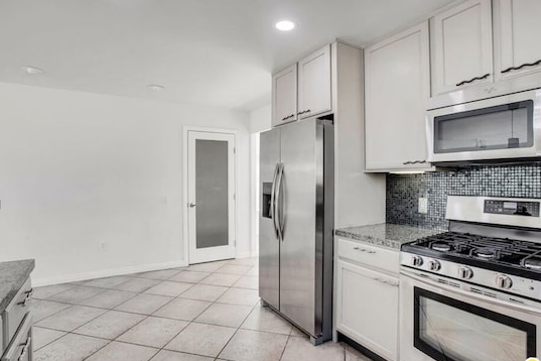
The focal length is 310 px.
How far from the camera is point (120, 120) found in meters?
4.35

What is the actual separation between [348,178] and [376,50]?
107 cm

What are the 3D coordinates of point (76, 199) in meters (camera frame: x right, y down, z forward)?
(-2.52, 0.24, 4.09)

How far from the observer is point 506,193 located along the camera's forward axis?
6.63 ft

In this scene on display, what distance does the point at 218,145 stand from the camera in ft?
16.6

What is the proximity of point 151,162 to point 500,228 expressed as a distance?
4.14 m

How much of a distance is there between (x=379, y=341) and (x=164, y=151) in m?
3.74

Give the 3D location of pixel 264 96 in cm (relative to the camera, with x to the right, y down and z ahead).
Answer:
(-8, -116, 430)

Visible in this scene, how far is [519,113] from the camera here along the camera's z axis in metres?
1.66

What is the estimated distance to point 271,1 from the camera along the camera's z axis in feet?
6.55

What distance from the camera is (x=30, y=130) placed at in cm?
384

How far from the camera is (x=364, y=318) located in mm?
2227

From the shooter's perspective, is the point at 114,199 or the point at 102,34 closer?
the point at 102,34

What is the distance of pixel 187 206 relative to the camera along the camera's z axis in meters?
4.79

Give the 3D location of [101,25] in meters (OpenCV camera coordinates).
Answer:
(-1.26, -1.16, 2.35)

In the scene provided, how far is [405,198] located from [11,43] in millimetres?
3596

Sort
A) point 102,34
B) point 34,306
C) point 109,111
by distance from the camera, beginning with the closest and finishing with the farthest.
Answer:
point 102,34, point 34,306, point 109,111

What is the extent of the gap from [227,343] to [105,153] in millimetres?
3049

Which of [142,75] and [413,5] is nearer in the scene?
[413,5]

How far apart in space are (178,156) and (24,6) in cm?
277

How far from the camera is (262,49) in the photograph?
2729mm

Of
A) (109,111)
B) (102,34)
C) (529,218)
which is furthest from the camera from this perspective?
(109,111)

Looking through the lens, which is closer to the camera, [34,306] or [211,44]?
[211,44]
